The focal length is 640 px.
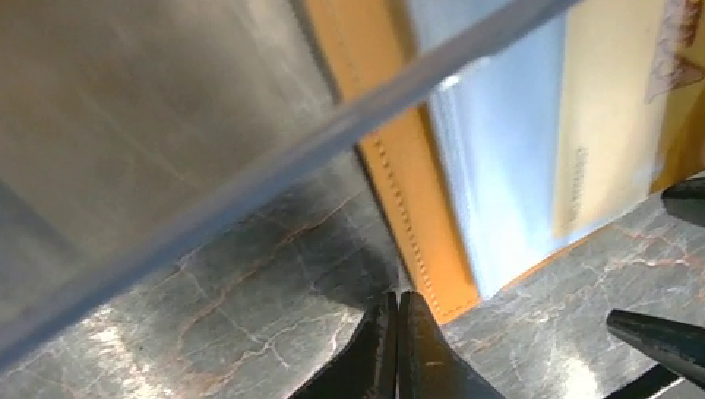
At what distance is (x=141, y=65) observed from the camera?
0.308 ft

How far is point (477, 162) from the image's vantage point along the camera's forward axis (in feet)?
0.430

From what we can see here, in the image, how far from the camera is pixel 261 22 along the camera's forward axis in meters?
0.098

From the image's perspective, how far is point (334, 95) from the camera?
111mm

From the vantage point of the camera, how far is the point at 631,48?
0.126 metres

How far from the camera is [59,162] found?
97 mm

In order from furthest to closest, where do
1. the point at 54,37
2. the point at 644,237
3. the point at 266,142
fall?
the point at 644,237 → the point at 266,142 → the point at 54,37

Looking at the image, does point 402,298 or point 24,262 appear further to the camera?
point 402,298

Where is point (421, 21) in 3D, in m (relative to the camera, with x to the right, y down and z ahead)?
(0.012, -0.030, 0.107)

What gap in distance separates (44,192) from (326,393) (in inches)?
2.05

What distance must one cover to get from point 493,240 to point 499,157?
27mm

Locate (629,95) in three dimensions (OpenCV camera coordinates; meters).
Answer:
(0.060, -0.023, 0.134)

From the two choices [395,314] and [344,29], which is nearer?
[344,29]

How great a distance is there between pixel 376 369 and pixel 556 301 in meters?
0.115

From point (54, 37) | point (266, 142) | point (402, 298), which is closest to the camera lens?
point (54, 37)

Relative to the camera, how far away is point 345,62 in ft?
0.352

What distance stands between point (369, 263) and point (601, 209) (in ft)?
0.211

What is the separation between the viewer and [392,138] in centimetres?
12.0

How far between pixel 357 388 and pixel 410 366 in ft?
0.039

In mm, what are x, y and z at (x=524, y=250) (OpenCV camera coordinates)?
(44, 13, 158)

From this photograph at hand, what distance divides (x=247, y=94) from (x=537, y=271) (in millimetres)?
107

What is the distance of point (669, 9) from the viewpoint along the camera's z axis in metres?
0.122

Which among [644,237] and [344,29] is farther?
[644,237]
